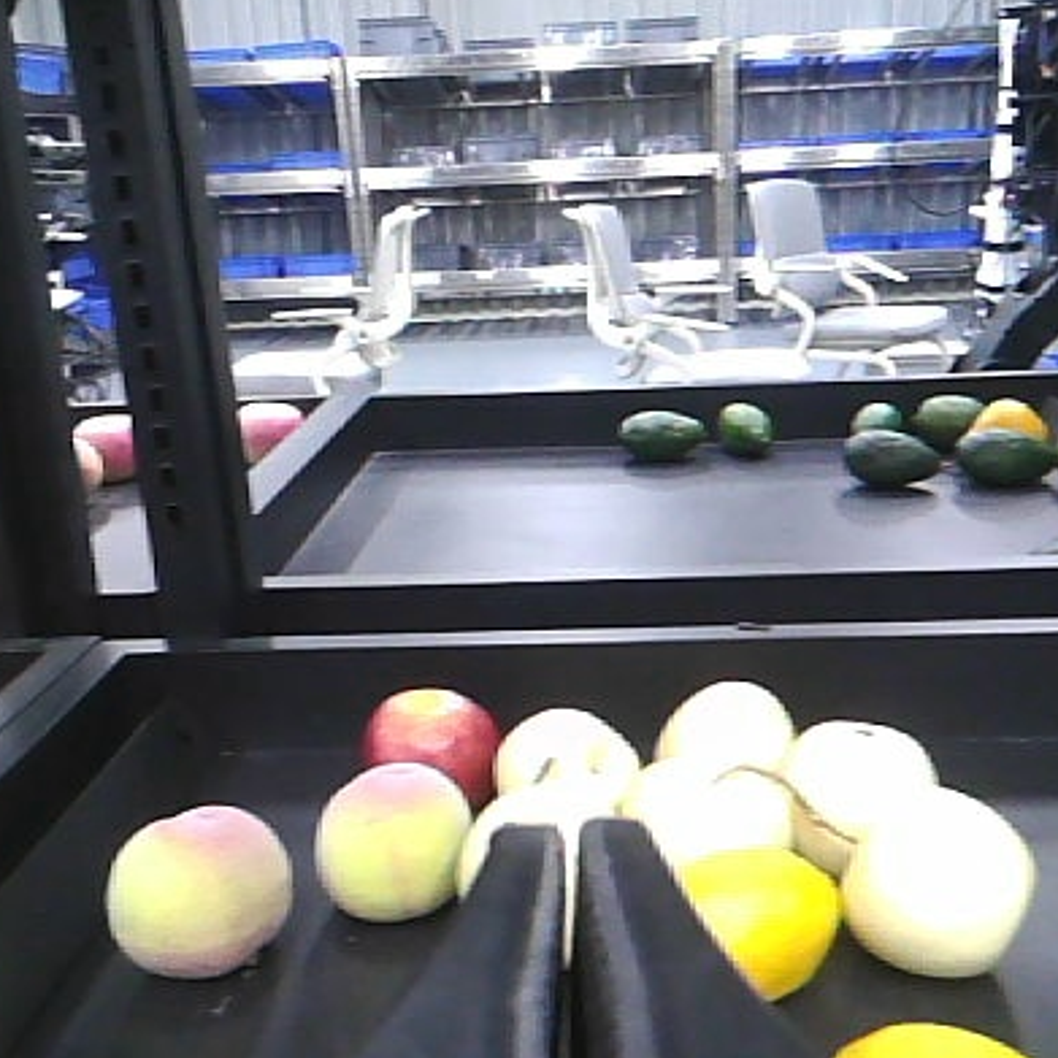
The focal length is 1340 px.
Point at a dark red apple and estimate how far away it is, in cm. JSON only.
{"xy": [423, 723], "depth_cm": 72.2}
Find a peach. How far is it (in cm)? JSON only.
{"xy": [201, 883], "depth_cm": 59.5}
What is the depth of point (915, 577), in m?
0.897
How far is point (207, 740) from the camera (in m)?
0.838
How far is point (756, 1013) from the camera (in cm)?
8.6
